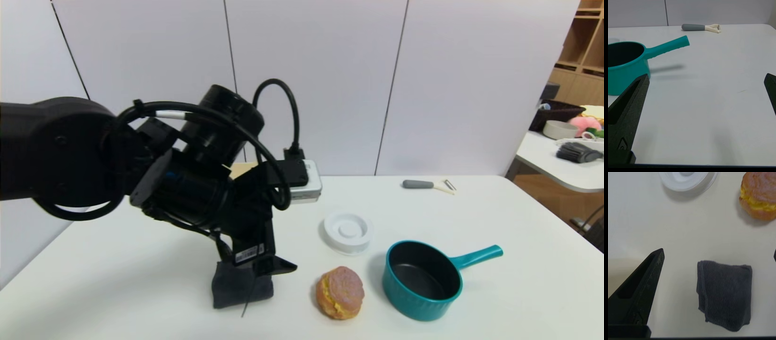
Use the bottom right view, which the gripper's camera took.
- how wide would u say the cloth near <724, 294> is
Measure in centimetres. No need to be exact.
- It's about 9 centimetres across.
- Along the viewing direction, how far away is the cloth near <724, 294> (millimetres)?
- 227 millimetres or so.
